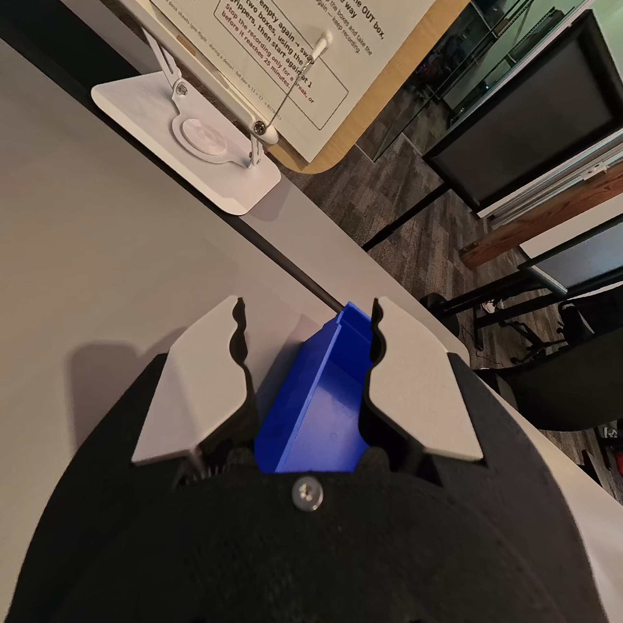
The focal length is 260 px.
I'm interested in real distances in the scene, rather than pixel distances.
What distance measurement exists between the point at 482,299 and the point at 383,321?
186.5cm

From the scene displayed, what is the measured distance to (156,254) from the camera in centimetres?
29.4

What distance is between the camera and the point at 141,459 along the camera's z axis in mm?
60

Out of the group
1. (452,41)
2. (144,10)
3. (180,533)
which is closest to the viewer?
(180,533)

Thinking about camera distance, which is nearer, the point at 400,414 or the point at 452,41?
the point at 400,414

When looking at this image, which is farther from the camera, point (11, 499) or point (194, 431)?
point (11, 499)

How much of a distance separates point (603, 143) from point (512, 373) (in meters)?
3.763

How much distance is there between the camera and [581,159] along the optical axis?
3173 mm

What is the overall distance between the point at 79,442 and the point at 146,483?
0.724ft

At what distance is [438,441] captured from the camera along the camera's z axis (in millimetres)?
64

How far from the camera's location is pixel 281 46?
0.765 ft

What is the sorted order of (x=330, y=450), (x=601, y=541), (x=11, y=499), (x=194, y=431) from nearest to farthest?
(x=194, y=431)
(x=11, y=499)
(x=330, y=450)
(x=601, y=541)

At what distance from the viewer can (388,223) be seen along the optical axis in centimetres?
218.9

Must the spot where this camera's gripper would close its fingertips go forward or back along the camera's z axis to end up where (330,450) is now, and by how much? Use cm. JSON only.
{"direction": "forward", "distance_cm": 17.6}

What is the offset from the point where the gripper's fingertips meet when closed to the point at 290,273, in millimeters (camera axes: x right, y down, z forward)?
(-31, -52, 253)

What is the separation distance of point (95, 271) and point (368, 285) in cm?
39.9

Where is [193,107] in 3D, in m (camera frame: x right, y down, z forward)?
(-0.181, -0.314, 0.402)

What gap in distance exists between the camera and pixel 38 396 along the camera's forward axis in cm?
20.2

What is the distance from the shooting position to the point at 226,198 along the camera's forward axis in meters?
0.375

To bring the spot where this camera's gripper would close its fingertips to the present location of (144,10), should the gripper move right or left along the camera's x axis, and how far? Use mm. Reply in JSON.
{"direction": "left", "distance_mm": 138}

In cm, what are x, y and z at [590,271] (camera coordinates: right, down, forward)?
(66.8, -9.7, 62.7)

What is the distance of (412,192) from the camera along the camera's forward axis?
108.26 inches

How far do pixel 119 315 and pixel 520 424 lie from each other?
0.893 metres

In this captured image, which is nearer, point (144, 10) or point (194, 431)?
point (194, 431)

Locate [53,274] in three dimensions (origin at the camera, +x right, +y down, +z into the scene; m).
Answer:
(-0.232, -0.034, 0.236)

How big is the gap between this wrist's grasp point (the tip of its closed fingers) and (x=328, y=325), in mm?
159

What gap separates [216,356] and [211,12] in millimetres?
311
